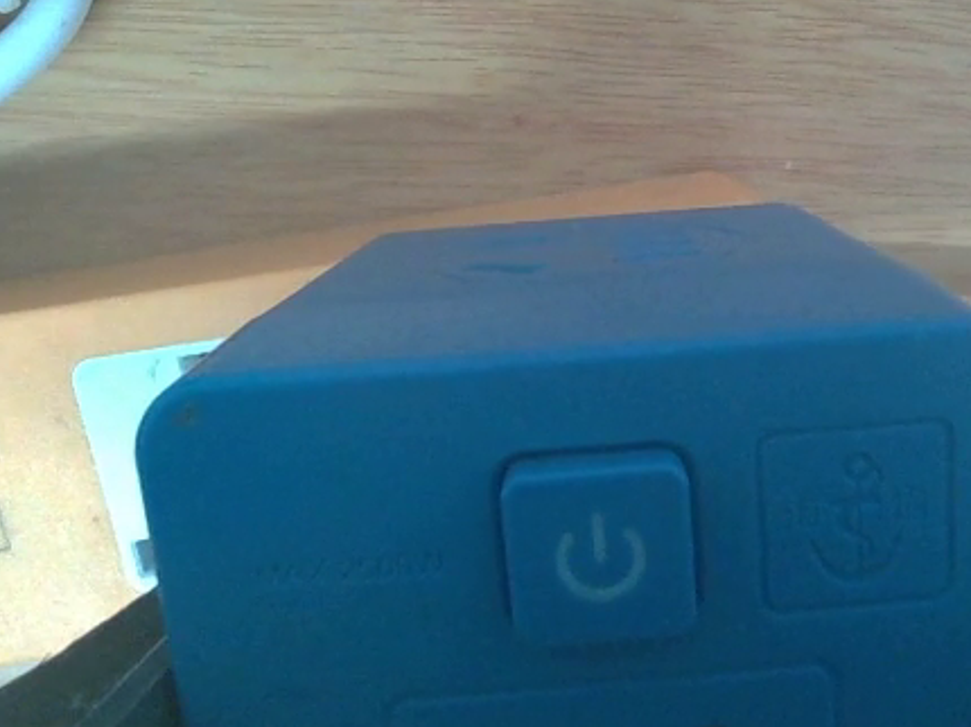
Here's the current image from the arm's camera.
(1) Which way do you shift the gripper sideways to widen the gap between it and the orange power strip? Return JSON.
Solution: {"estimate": "right"}
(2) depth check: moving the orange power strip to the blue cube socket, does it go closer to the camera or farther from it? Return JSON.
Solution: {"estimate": "closer"}
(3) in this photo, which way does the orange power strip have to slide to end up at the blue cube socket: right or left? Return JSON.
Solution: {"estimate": "right"}
